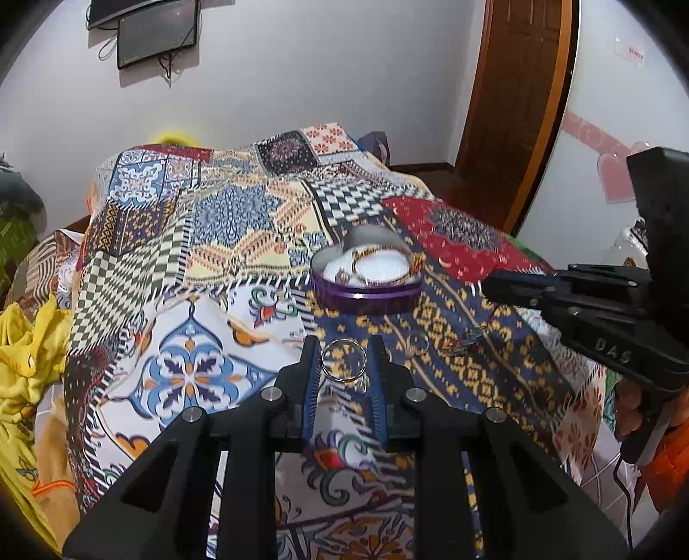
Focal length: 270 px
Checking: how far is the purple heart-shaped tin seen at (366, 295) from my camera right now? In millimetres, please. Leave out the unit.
215
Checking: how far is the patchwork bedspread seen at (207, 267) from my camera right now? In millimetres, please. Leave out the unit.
248
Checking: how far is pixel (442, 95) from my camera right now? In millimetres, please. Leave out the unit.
1533
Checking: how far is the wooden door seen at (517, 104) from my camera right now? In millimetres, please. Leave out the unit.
1222
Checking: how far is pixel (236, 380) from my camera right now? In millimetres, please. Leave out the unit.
151
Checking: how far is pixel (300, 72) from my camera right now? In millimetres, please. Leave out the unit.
1071
